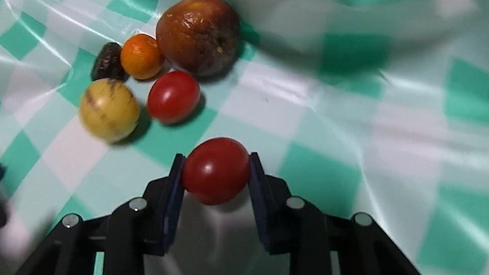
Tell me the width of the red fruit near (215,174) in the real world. I'd put it at 3.0 cm.
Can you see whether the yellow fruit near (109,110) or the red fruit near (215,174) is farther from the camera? The yellow fruit is further away.
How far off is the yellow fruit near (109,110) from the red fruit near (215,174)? ~7.9 cm
